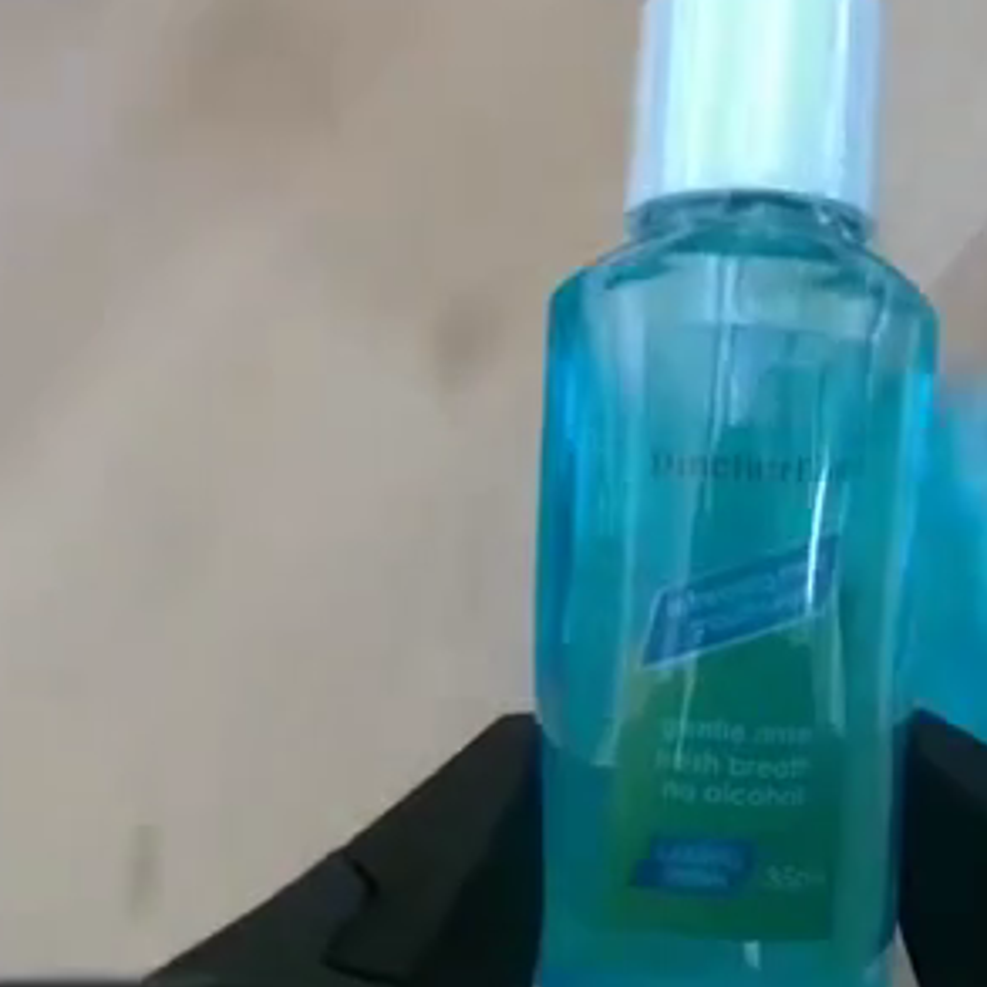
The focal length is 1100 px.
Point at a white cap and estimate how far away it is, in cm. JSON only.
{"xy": [756, 89], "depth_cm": 8.9}
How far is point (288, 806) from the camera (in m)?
0.15
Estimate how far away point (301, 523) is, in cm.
16.1
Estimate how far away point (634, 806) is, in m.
0.09
